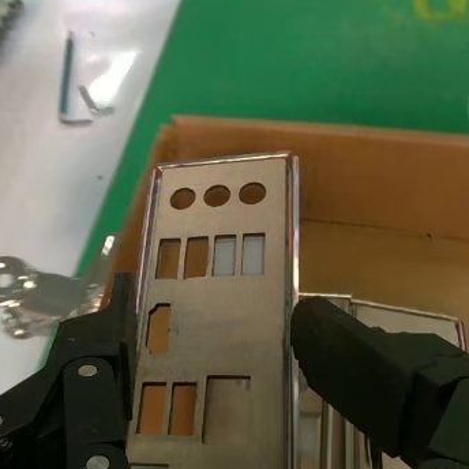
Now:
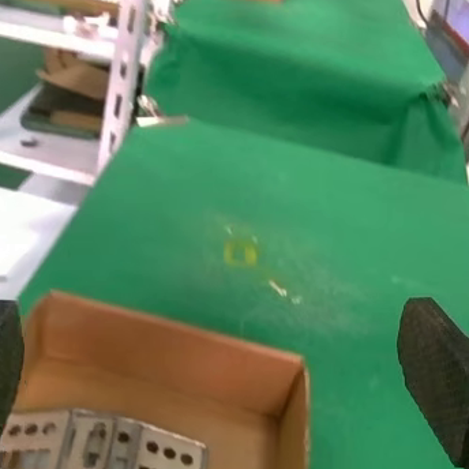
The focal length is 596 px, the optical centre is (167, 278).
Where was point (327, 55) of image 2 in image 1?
out of view
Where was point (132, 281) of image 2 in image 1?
[286, 76]
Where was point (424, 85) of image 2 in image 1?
out of view
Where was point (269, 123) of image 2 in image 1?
out of view
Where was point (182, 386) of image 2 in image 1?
[398, 226]
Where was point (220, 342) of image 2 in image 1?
[467, 150]
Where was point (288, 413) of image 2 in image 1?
out of view
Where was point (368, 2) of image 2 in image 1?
out of view
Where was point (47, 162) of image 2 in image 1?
out of view
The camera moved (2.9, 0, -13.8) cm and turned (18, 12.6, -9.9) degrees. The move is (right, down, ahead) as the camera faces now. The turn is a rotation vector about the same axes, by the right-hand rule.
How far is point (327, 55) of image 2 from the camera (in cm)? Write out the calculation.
In image 1: out of view, so can't triangulate
Estimated depth ≈ 118.4 cm
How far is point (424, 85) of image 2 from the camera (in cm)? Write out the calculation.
In image 1: out of view, so can't triangulate
Estimated depth ≈ 117.6 cm
